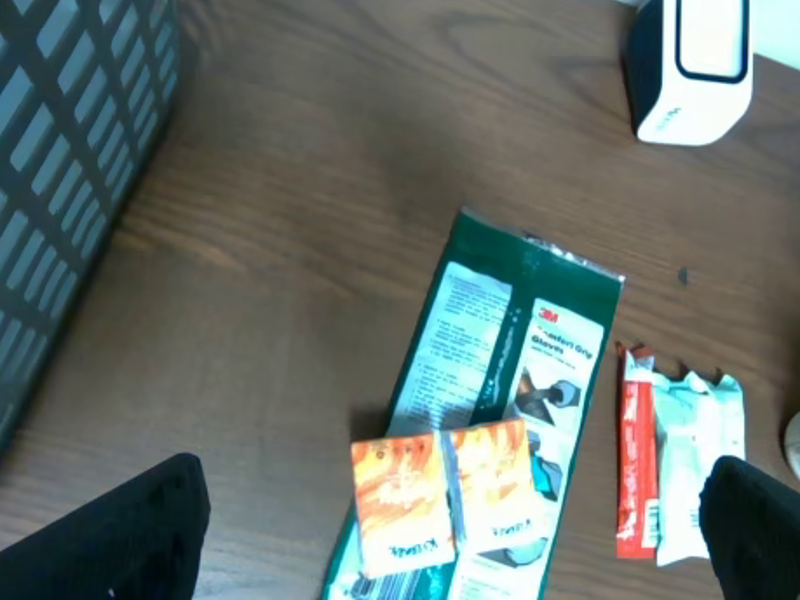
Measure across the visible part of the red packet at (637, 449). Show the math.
True size ≈ 14.6 cm
Endpoints: (637, 349), (637, 557)
Size in pixels = 557 − 349 = 208 px
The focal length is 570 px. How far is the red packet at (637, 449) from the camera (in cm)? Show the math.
Depth = focal length × true size / size in pixels = 570 × 14.6 / 208 = 40.0 cm
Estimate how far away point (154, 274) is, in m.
0.367
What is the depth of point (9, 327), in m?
0.265
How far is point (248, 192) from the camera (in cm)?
39.8
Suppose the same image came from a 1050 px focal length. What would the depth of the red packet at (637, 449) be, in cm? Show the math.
Depth = focal length × true size / size in pixels = 1050 × 14.6 / 208 = 73.7 cm
